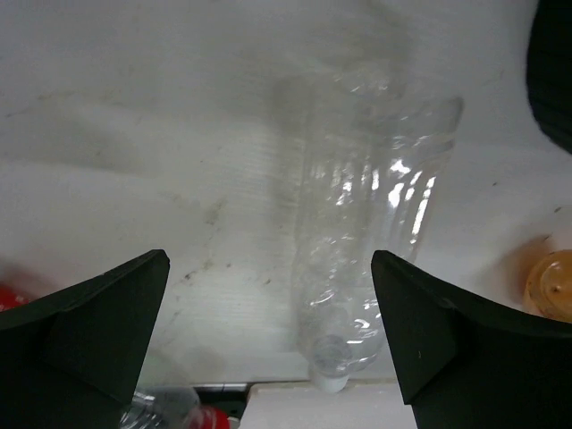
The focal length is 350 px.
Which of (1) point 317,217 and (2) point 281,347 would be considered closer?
(1) point 317,217

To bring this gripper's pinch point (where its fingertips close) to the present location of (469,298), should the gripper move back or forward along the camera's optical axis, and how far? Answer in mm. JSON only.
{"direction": "back", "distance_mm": 57}

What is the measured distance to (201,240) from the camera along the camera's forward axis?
0.677ft

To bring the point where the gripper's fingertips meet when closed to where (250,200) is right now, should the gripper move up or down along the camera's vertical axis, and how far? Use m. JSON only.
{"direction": "up", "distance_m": 0.027}

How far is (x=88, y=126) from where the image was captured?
6.27 inches

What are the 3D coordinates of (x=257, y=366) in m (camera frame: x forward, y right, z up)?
(0.285, -0.025, -0.120)

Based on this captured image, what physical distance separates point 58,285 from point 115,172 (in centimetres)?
8.4

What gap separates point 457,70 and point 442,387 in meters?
0.16

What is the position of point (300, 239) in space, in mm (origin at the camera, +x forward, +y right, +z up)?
(221, 8, -13)

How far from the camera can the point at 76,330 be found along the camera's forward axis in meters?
0.08

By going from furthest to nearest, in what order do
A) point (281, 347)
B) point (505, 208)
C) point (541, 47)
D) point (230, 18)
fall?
1. point (281, 347)
2. point (505, 208)
3. point (541, 47)
4. point (230, 18)

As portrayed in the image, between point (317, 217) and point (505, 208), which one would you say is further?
point (505, 208)

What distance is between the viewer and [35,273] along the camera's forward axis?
0.640ft

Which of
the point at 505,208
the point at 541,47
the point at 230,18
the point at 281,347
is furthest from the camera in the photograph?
the point at 281,347

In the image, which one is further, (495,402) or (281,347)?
(281,347)

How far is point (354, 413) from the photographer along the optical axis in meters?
0.36

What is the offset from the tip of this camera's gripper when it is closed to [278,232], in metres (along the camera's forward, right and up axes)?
(0.065, 0.000, 0.008)

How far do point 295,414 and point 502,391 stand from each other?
0.31 m

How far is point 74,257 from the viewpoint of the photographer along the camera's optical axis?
195mm

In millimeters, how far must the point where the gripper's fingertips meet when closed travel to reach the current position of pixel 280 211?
61

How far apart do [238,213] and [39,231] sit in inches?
4.12

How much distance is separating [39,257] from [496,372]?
0.710 feet

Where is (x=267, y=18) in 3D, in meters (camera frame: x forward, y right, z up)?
(0.151, -0.009, 0.087)

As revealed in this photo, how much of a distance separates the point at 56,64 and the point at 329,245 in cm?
16.9

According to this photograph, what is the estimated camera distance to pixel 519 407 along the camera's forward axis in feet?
0.21

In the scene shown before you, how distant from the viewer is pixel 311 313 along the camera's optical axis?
257 millimetres

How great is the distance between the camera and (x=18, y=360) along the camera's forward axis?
0.06 m
